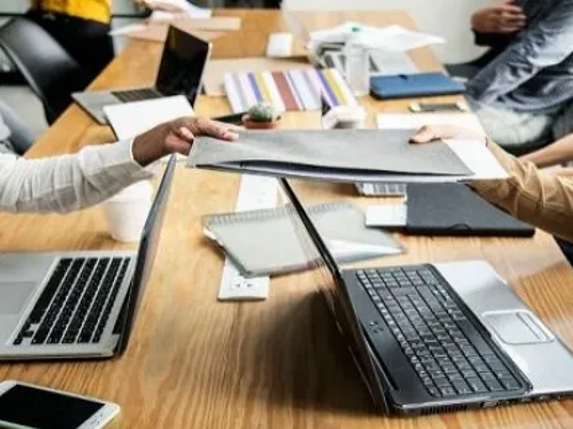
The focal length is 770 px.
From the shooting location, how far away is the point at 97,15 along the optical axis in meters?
3.26

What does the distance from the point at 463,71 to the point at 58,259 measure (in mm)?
2168

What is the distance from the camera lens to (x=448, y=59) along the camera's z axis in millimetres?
4293

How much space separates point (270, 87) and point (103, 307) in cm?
116

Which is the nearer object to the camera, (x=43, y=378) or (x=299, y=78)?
(x=43, y=378)

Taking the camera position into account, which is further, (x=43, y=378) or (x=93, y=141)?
(x=93, y=141)

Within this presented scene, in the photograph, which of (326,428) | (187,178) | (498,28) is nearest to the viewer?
(326,428)

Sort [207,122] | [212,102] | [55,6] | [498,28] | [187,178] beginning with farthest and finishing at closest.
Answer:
[55,6] → [498,28] → [212,102] → [187,178] → [207,122]

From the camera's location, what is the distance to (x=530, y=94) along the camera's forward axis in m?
2.50

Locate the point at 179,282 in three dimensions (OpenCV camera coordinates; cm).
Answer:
(-16, 10, 118)

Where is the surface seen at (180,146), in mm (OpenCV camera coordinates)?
(-161, -103, 1179)

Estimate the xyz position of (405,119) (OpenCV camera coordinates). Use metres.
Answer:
(0.29, -0.23, 1.86)

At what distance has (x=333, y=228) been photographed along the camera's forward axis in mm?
1320

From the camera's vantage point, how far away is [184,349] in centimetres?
101

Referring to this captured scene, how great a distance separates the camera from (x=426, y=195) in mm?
1400

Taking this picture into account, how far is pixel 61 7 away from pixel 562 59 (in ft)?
6.56

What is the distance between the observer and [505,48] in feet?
8.84

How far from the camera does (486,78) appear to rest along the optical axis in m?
2.46

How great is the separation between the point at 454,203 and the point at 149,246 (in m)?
0.62

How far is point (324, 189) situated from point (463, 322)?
0.54 m

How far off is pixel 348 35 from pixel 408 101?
469 mm

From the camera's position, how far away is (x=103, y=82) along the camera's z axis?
2.29m
